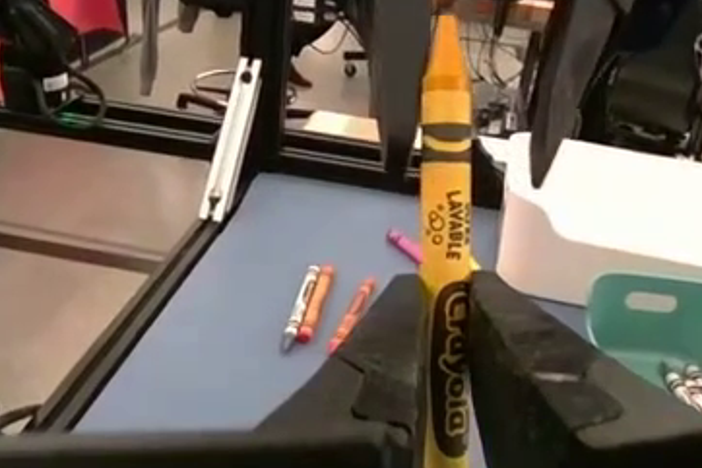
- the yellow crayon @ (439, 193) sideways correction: left by 0.001 m
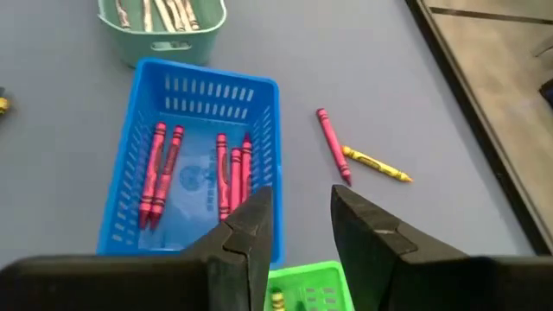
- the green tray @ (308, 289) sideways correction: right by 0.016 m
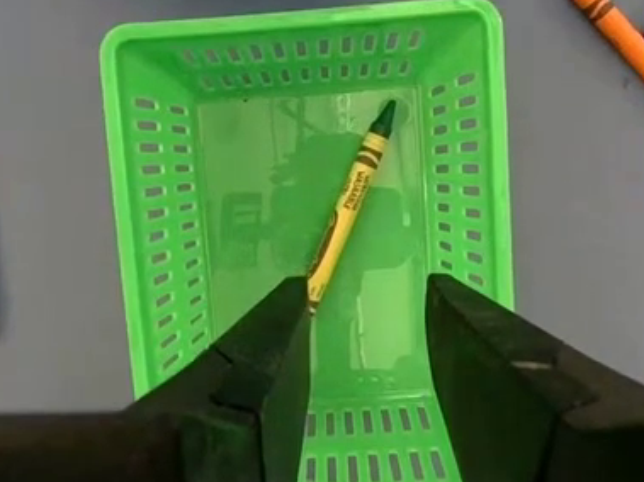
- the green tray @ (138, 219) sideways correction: left by 0.063 m
